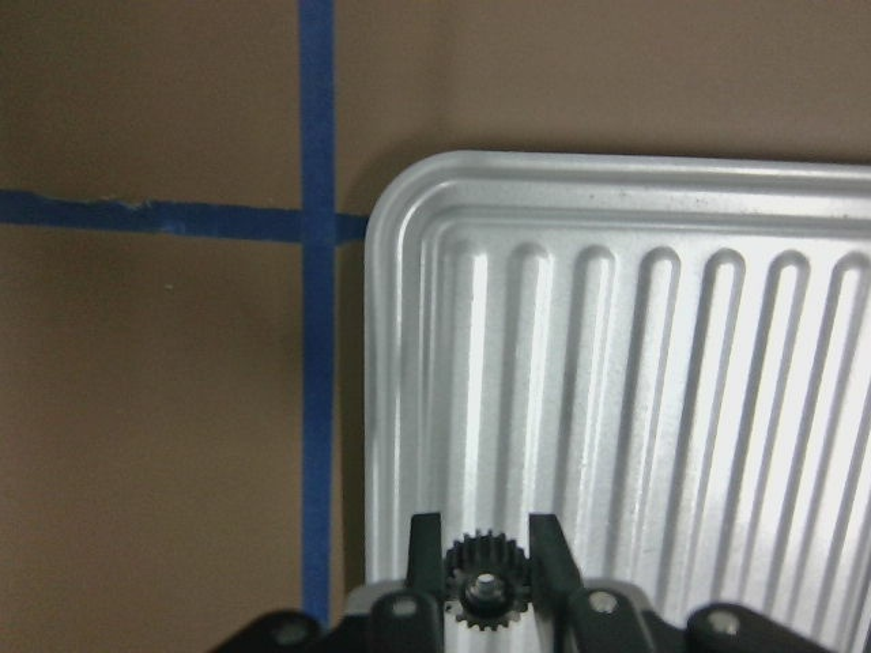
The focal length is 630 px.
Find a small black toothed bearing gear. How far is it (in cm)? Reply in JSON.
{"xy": [487, 567], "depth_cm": 15.0}
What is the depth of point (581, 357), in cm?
20.4
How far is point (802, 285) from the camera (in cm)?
19.9
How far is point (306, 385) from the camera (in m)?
0.21
